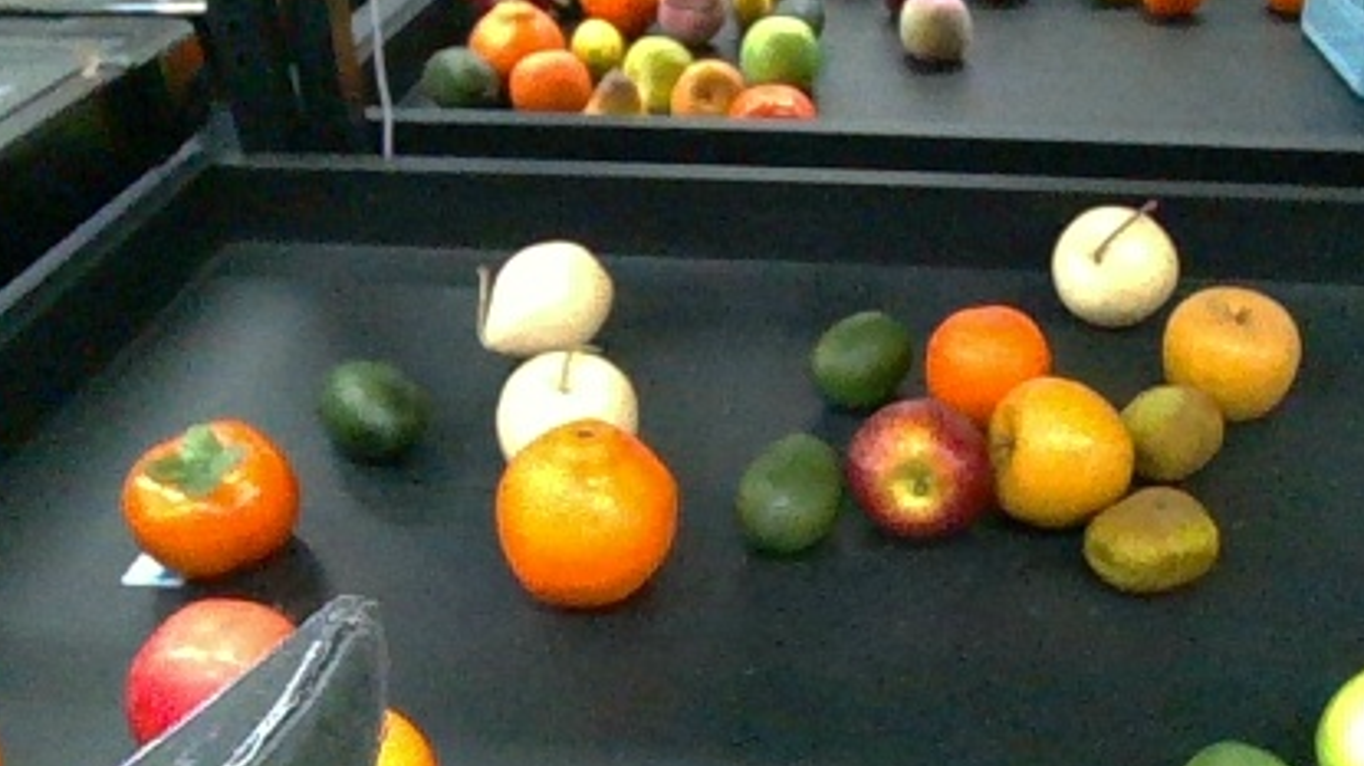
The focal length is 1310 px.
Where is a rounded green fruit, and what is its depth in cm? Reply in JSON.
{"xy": [787, 501], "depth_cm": 73.6}
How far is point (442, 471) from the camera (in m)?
0.81
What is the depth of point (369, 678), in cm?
9.7
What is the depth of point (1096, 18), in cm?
163.5
